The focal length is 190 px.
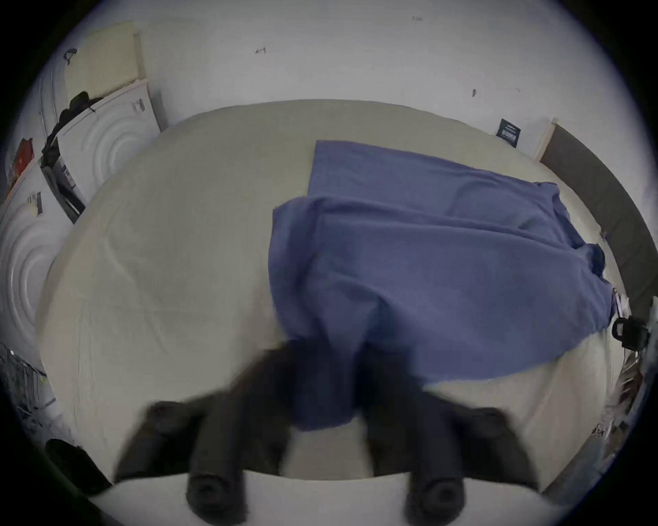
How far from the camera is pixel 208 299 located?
13.3 centimetres

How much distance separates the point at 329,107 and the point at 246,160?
1.424ft

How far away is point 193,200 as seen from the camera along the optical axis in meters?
0.203

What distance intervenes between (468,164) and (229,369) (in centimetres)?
46.2

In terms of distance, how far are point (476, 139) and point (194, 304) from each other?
81.4 centimetres

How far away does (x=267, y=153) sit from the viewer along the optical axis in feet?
0.857

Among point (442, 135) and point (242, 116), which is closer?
point (442, 135)

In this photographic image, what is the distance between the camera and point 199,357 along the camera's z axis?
0.109 metres

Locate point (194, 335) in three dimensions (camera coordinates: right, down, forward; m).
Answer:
(-0.102, 0.054, 0.117)

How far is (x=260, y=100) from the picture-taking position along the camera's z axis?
2.141 feet

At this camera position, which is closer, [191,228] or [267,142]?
[191,228]

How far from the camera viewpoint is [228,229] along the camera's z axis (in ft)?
0.565

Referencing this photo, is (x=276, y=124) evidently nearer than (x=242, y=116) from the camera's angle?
Yes

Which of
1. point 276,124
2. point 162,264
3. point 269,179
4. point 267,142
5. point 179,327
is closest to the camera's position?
point 179,327

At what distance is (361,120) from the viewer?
38.4 centimetres

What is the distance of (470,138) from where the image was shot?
0.432 meters

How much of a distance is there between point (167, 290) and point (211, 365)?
85mm

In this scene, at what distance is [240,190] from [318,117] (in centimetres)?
34.0

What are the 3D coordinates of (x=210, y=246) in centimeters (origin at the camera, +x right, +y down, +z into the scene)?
(-11.2, -1.7, 16.1)

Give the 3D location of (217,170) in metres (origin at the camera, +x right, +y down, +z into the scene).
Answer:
(-0.170, -0.143, 0.242)

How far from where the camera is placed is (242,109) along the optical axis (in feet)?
1.823

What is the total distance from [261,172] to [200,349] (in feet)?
0.714

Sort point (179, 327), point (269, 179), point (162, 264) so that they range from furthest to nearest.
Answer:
point (269, 179)
point (162, 264)
point (179, 327)
